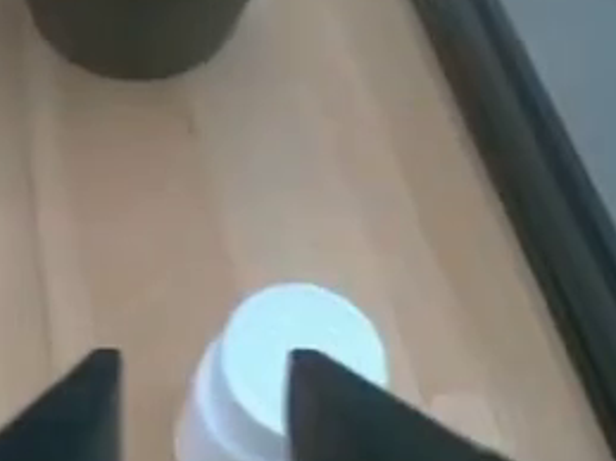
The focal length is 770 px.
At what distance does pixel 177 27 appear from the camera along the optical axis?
0.842 feet

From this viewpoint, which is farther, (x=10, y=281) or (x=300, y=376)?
(x=10, y=281)

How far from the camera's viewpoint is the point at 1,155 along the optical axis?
25.0 cm

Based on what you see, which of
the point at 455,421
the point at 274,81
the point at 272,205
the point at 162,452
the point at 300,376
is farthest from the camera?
the point at 274,81

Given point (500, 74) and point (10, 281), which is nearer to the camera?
point (10, 281)

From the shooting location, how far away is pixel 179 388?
8.98 inches

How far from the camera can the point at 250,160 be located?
0.28 m

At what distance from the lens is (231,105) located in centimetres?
28.4

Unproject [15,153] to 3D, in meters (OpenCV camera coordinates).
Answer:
(-0.099, -0.027, 0.252)

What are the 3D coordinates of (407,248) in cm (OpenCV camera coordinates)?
(3.2, 0.6, 27.3)

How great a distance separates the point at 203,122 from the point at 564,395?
14.7 cm

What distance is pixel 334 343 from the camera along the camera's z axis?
0.17m

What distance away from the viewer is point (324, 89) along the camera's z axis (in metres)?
0.30

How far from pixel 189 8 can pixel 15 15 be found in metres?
0.08

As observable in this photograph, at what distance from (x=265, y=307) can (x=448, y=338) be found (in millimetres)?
103

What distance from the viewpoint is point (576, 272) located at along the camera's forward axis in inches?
10.50

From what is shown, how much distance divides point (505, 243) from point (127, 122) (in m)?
0.14

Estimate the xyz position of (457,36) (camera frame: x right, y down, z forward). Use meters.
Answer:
(0.053, -0.071, 0.309)

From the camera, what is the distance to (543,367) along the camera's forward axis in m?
0.26

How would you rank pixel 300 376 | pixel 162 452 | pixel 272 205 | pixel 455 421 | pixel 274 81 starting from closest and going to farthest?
pixel 300 376
pixel 162 452
pixel 455 421
pixel 272 205
pixel 274 81

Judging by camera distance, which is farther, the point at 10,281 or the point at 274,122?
the point at 274,122

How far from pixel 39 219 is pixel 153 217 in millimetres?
38

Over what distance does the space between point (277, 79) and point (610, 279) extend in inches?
5.08
